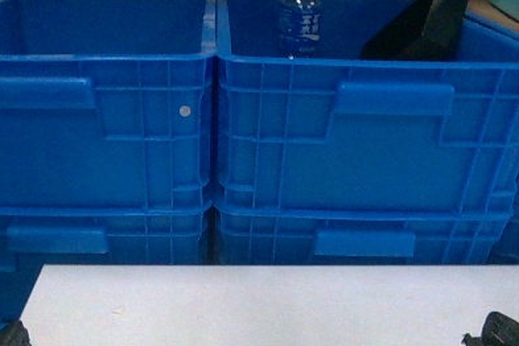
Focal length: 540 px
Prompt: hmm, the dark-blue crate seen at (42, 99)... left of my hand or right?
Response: Left

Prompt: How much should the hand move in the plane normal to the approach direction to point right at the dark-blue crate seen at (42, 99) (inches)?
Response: 6.0 inches to the left and 3.0 inches down

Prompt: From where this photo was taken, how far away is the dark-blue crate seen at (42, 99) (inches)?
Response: ~18.3 inches

